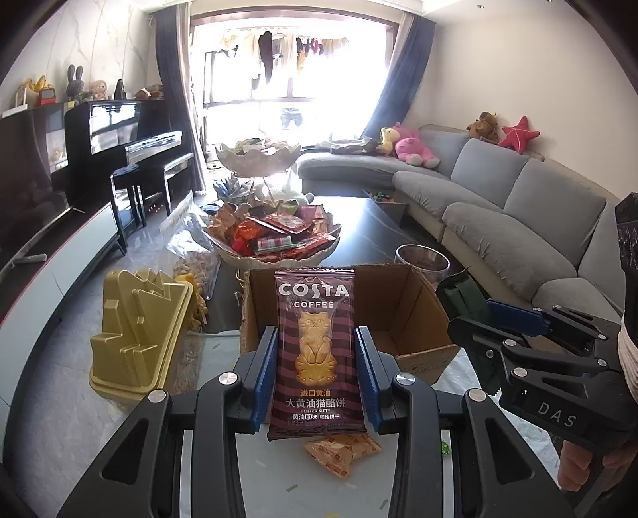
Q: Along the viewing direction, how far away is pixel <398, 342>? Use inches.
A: 15 inches
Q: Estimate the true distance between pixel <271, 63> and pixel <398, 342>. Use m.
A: 3.25 metres
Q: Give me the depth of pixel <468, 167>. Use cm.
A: 157 centimetres
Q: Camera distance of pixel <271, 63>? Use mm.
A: 2150 millimetres
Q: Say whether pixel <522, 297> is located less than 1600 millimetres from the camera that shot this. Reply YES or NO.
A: YES
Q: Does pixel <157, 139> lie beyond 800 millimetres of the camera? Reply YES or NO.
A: YES
